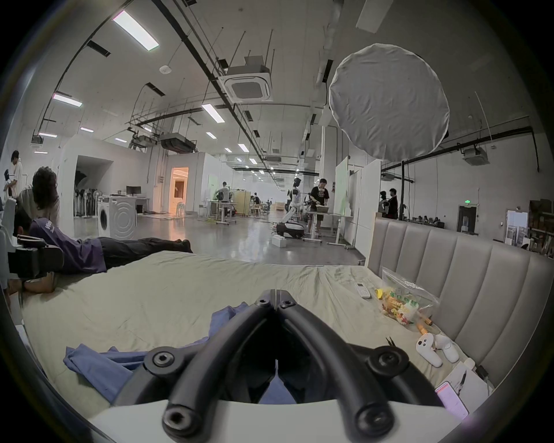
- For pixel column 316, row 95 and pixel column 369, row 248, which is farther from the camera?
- pixel column 316, row 95
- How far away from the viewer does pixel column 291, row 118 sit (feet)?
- 20.0 feet
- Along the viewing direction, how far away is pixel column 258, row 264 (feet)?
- 3.3 feet
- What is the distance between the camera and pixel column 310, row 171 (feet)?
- 23.1 feet
